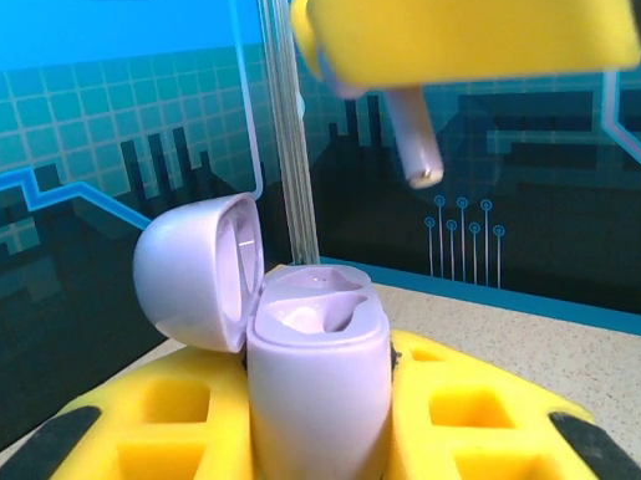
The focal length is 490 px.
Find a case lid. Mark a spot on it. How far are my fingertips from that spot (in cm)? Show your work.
Where the fingertips would meet: pixel (322, 358), depth ≈ 9.3 cm
Case lid: pixel (198, 256), depth ≈ 6.4 cm
Ahead = object depth - fingertip depth = 6.4 - 9.3 = -2.9 cm
Right of the fingertips ≈ -1.7 cm
Down from the fingertips ≈ -2.4 cm
Distance = sqrt(ahead^2 + right^2 + down^2) = sqrt((-2.9)^2 + (-1.7)^2 + (-2.4)^2) = 4.1 cm
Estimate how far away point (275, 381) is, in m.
0.062
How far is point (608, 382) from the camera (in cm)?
52.3
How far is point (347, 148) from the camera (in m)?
0.841
